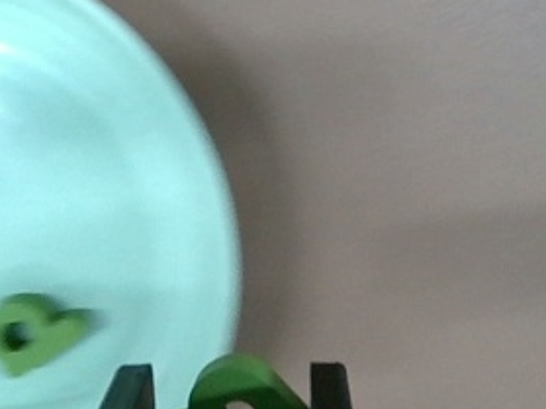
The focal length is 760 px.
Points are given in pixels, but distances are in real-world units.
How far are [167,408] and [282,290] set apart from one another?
0.05m

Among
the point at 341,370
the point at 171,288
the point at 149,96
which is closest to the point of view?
the point at 341,370

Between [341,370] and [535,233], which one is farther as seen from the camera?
[535,233]

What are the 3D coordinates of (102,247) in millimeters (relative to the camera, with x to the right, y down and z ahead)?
(-56, 14, 255)

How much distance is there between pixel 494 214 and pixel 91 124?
13.3cm

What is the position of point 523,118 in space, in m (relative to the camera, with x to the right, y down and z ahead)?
(0.079, -0.027, 0.236)

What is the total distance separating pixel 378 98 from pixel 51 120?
106mm

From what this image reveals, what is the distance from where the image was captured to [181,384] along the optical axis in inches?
9.72

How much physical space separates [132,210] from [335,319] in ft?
0.25

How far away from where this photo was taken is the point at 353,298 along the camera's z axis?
0.841 ft

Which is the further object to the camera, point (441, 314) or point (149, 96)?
point (441, 314)

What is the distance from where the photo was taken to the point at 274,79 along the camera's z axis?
0.789 ft

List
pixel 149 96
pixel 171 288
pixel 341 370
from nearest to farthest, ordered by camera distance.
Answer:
pixel 341 370
pixel 149 96
pixel 171 288

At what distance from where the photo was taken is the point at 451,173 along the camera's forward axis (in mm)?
243

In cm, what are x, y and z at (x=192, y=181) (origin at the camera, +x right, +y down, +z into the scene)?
(-2.5, -0.8, 23.4)

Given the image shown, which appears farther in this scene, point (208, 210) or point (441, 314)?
point (441, 314)

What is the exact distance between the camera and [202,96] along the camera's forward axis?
24.4 centimetres

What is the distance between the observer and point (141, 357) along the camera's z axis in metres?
0.26

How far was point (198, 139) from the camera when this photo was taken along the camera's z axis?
21.9cm

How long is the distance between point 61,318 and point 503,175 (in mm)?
152

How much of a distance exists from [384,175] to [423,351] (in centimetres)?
6.2

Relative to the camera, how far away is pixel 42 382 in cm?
26.8

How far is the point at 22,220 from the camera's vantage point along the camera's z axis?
0.26m
